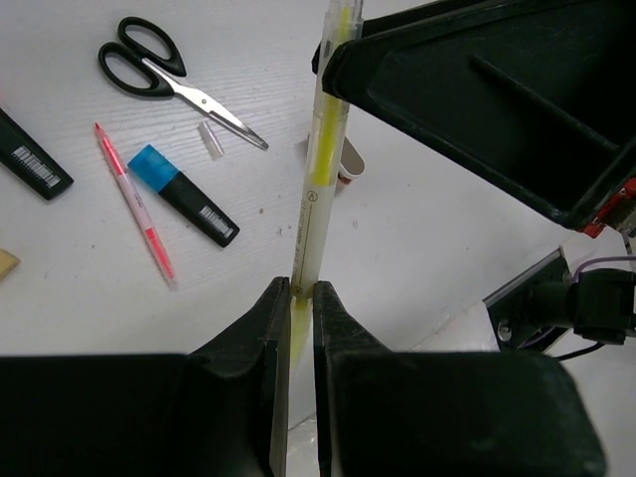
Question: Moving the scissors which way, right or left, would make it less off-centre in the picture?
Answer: Right

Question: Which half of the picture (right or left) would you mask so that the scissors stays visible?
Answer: Right

